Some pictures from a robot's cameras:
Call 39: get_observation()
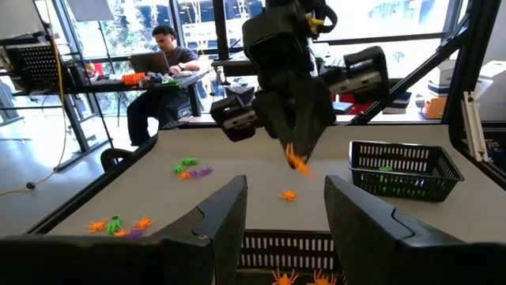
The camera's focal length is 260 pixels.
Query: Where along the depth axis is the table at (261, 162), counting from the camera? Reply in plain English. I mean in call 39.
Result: The table at (261, 162) sits 55 cm from the camera.
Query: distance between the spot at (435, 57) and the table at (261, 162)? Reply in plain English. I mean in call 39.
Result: The vector from the spot at (435, 57) to the table at (261, 162) has a length of 43 cm.
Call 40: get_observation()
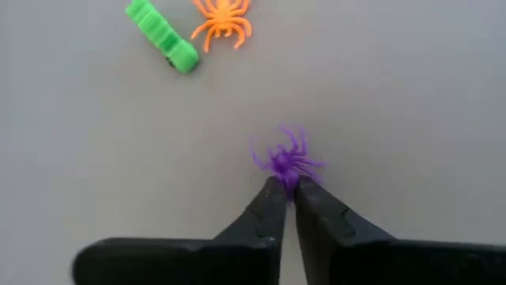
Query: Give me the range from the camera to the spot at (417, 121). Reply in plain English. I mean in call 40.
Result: The distance from the camera to the spot at (417, 121) is 9 cm.
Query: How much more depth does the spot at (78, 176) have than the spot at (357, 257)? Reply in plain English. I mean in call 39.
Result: The additional distance from the camera to the spot at (78, 176), beyond the spot at (357, 257), is 214 cm.
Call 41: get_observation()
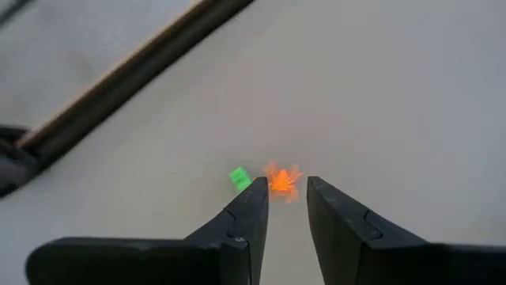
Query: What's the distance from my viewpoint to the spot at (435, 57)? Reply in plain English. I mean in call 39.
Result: The estimated depth of the spot at (435, 57) from the camera is 53 cm.
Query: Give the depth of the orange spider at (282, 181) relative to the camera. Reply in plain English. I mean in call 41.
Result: The distance from the camera to the orange spider at (282, 181) comes out to 20 cm.
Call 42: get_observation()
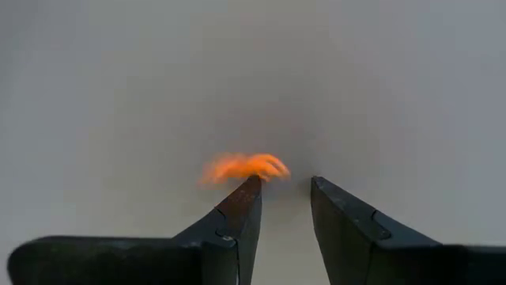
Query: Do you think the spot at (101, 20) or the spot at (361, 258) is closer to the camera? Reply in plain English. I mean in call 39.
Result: Of the spot at (101, 20) and the spot at (361, 258), the camera is closer to the spot at (361, 258).
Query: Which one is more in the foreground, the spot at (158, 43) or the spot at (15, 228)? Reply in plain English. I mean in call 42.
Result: Of the spot at (158, 43) and the spot at (15, 228), the shallower in depth is the spot at (158, 43).
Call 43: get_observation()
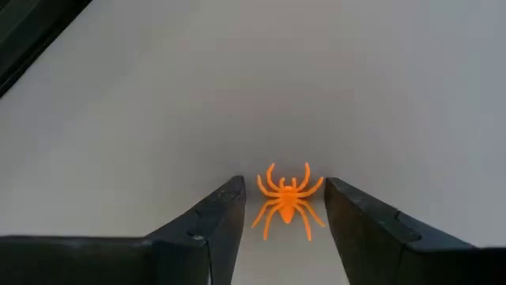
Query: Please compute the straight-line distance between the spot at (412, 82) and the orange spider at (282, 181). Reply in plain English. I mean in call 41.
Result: The orange spider at (282, 181) lies at a distance from the spot at (412, 82) of about 12 cm.
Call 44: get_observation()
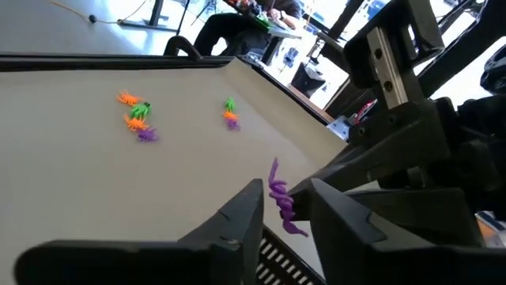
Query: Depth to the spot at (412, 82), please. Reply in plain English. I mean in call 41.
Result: The camera sees the spot at (412, 82) at a depth of 19 cm.
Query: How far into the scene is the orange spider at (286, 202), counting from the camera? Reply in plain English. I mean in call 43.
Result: The orange spider at (286, 202) sits 11 cm from the camera.
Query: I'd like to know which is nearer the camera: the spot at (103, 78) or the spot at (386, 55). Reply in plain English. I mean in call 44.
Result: From the camera's viewpoint, the closer of the spot at (103, 78) and the spot at (386, 55) is the spot at (386, 55).
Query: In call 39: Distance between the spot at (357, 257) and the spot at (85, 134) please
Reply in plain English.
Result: Measured in 3D, the distance from the spot at (357, 257) to the spot at (85, 134) is 329 cm.
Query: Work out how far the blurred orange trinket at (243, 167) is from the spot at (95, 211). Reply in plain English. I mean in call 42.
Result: The real-world distance between the blurred orange trinket at (243, 167) and the spot at (95, 211) is approximately 8 cm.
